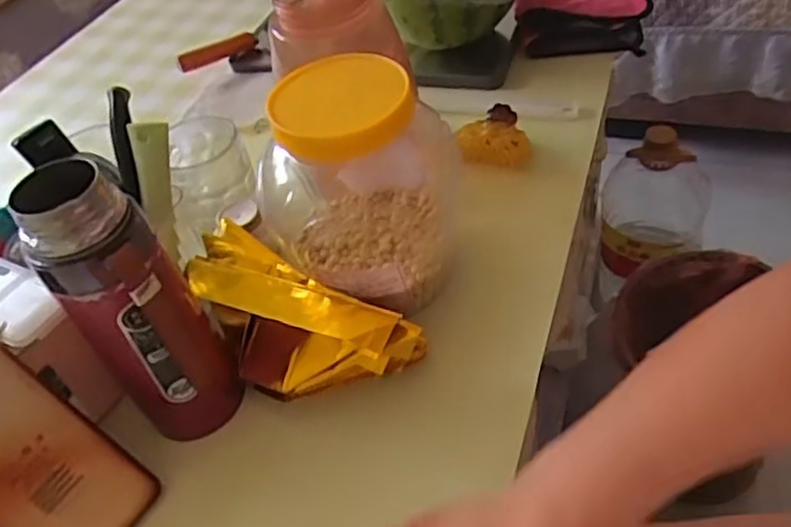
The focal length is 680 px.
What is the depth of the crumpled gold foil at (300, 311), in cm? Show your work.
Endpoints: (204, 236), (424, 356)
Physical span ≈ 18.9 cm
Span in the image = sqrt((424 - 204)^2 + (356 - 236)^2) = 251 px
Distance = focal length * physical span / span in the image = 680 * 18.9 / 251 = 51.2 cm
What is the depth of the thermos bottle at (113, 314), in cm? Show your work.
Endpoints: (32, 171), (226, 423)
Physical span ≈ 20.2 cm
Span in the image = sqrt((226 - 32)^2 + (423 - 171)^2) = 318 px
Distance = focal length * physical span / span in the image = 680 * 20.2 / 318 = 43.2 cm
